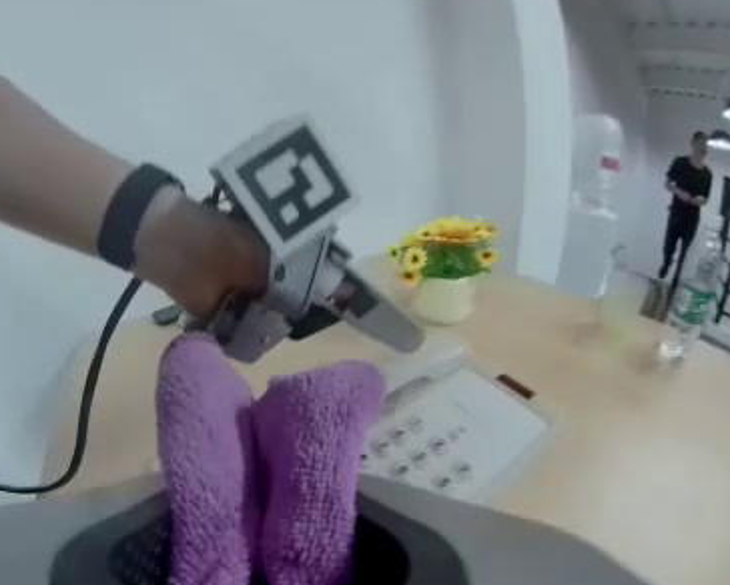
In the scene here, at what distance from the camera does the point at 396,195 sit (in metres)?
1.009

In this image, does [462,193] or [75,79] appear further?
[462,193]

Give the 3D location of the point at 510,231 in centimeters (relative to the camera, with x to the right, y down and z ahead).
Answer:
(53.0, -22.0, 111.6)

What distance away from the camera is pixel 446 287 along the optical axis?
53.2 cm

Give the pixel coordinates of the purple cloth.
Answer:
[263, 477]

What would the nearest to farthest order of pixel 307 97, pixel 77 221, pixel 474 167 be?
1. pixel 77 221
2. pixel 307 97
3. pixel 474 167

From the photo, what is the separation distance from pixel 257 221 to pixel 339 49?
86.6 centimetres

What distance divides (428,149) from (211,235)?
1047 millimetres

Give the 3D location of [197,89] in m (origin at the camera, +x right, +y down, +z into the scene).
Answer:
(-0.343, -0.477, 0.551)

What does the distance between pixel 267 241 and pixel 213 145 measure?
619 millimetres

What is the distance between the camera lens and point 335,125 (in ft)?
2.631

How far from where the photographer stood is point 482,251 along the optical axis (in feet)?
1.646

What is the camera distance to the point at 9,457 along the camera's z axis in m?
0.369

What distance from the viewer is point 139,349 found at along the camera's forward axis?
431mm

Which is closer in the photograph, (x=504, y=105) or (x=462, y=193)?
(x=504, y=105)

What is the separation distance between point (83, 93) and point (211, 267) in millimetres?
655

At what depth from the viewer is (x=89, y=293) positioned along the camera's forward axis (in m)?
0.487

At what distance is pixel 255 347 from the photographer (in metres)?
0.199
